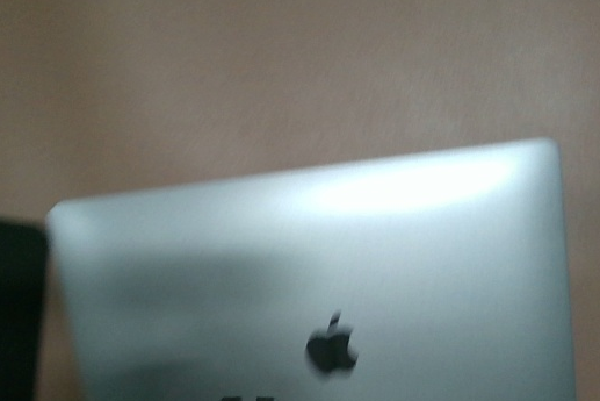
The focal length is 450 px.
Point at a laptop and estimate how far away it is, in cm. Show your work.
Location: (385, 294)
Edge pixels: (80, 363), (568, 303)
Span in pixels = sqrt((568 - 80)**2 + (363 - 303)**2) = 492 px
True span ~ 30.1 cm
Distance from the camera = focal length * true span / span in pixels = 450 * 30.1 / 492 = 27.5 cm
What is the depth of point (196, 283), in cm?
26.6
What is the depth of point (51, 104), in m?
0.26
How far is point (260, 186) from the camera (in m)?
0.26
